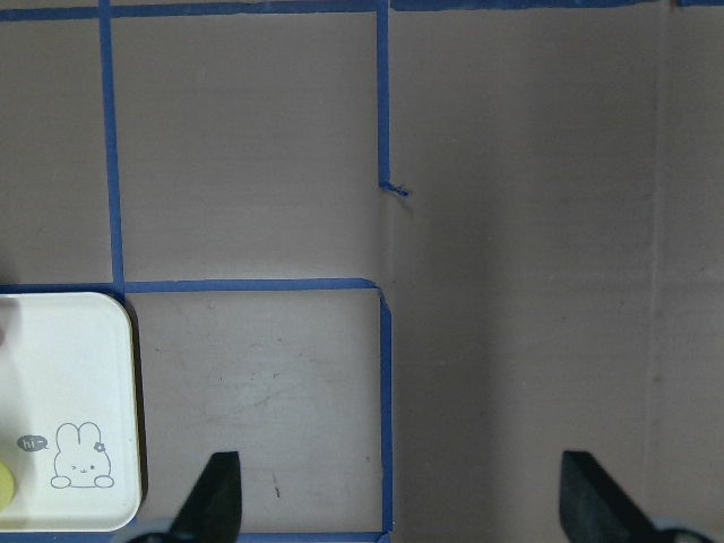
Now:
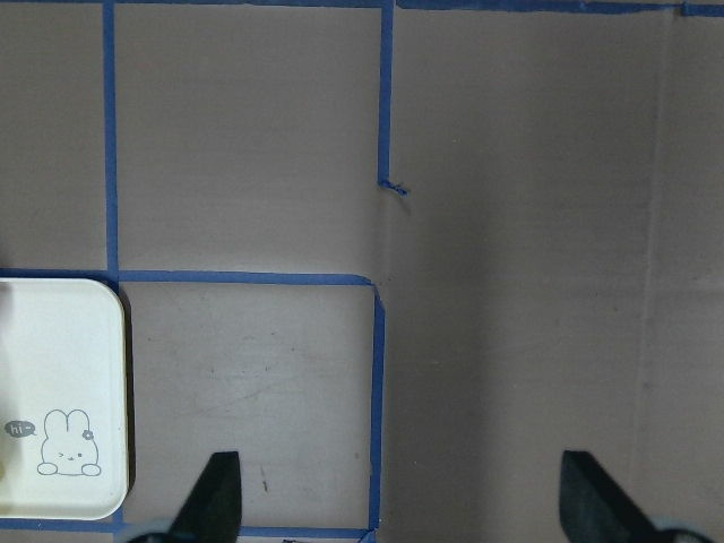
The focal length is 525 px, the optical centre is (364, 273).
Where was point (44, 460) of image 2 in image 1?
[57, 474]
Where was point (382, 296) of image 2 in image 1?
[388, 299]
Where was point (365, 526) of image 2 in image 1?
[379, 529]
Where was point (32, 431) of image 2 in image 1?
[44, 445]
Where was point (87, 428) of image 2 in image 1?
[99, 440]
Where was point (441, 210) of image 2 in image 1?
[443, 211]
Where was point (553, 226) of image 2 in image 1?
[557, 222]
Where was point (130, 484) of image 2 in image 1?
[143, 494]
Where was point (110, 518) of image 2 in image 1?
[124, 529]
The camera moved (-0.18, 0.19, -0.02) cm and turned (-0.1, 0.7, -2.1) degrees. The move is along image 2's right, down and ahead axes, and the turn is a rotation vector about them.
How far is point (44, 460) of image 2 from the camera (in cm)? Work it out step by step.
Same point in image 1: (57, 474)
Lens distortion: small
With the camera's turn undone = (57, 474) rotated by (0.1, -0.7, 2.1) degrees = (41, 463)
Shift in x = 41 - 44 = -3 px, too small to triangulate
Depth ~ 48.6 cm
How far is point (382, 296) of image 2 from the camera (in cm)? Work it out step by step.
Same point in image 1: (388, 299)
Lens distortion: small
With the camera's turn undone = (388, 299) rotated by (0.1, -0.7, 2.1) degrees = (381, 299)
Shift in y = 299 - 296 = 3 px, too small to triangulate
Depth ~ 47.3 cm
